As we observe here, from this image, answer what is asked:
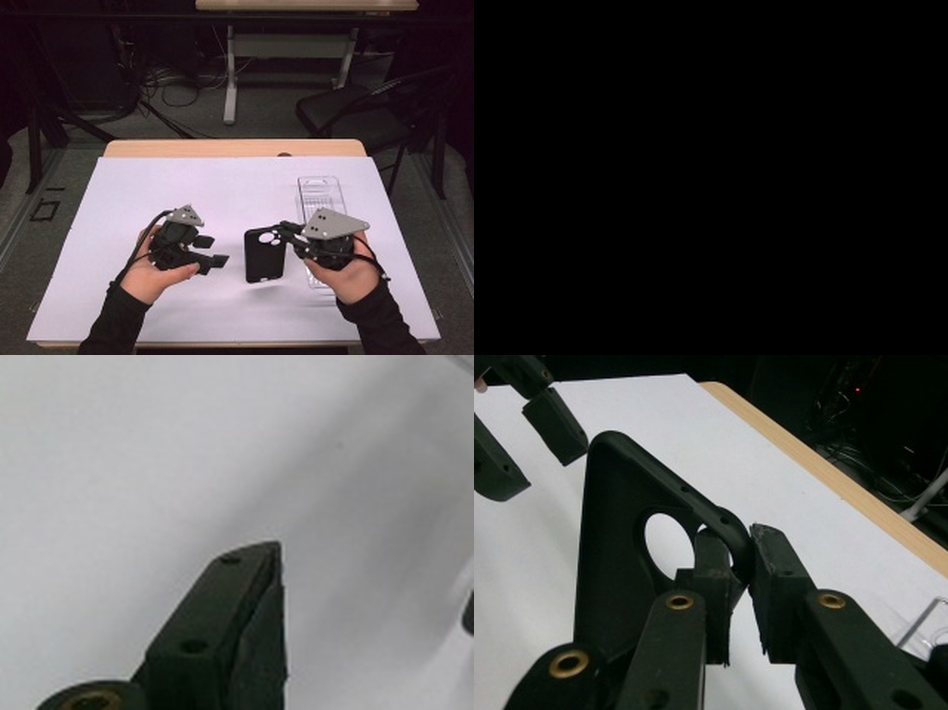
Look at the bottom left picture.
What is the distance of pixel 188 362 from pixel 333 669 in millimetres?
151

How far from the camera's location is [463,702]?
222 mm

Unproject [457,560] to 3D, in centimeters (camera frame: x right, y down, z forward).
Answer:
(8.9, 1.1, 25.1)

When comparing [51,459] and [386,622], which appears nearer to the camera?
[386,622]

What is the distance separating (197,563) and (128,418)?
71 millimetres

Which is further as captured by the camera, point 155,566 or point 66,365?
point 66,365

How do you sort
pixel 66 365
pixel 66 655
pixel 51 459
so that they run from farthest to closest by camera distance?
pixel 66 365
pixel 51 459
pixel 66 655

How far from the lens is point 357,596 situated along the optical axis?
24.4 centimetres

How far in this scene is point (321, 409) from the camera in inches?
11.34

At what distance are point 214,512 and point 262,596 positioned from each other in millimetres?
168

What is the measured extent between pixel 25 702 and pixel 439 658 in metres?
0.143

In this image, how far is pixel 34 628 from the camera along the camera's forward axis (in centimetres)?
24.0

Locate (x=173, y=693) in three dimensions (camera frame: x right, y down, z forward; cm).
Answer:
(-0.7, 1.9, 7.8)

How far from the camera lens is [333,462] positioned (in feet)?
0.899

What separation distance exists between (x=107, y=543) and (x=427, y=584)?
12.2cm

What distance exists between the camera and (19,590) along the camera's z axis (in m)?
0.247

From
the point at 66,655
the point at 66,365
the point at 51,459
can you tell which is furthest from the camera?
the point at 66,365

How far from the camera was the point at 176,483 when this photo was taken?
0.882ft

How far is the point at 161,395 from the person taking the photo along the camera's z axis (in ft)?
0.953

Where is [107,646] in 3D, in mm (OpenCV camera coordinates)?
(-43, 40, 236)

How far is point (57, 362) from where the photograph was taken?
29.8 cm

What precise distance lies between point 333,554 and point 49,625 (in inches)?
4.10

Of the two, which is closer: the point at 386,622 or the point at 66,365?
the point at 386,622
